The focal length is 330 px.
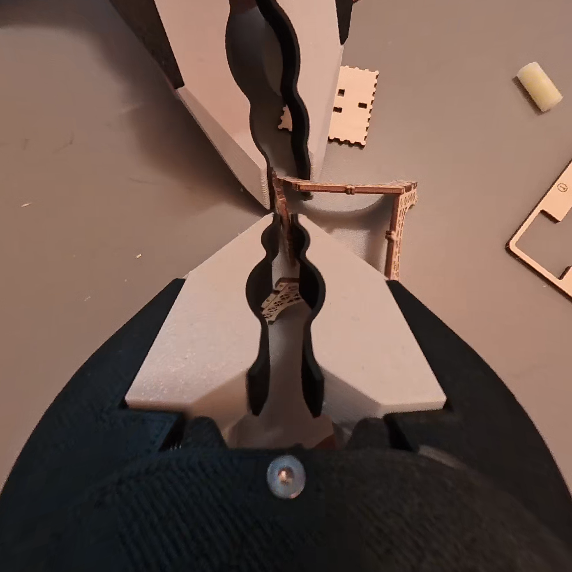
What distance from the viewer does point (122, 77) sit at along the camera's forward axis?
0.563 ft

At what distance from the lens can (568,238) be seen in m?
0.160

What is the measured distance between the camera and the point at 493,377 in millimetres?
72

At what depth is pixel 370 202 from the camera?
16.3 cm

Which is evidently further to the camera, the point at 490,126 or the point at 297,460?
the point at 490,126

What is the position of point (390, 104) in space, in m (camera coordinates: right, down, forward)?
(0.058, -0.100, 0.170)

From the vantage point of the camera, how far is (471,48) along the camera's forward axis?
17.4cm

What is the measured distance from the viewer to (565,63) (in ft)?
0.566

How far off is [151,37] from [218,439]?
0.401ft

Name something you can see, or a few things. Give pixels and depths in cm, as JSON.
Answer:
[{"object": "cream block", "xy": [538, 91], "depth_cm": 16.4}, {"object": "toothed panel", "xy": [352, 107], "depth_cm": 16.7}]

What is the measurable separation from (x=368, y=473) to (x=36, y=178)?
197 millimetres

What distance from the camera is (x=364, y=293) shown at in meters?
0.091

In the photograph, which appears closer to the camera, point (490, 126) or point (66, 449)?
point (66, 449)

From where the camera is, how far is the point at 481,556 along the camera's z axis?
0.047 meters

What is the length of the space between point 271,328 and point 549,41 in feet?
0.741

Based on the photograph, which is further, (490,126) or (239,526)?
(490,126)

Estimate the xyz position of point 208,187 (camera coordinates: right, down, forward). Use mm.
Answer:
(-40, -51, 164)

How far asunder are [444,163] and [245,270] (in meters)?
0.131
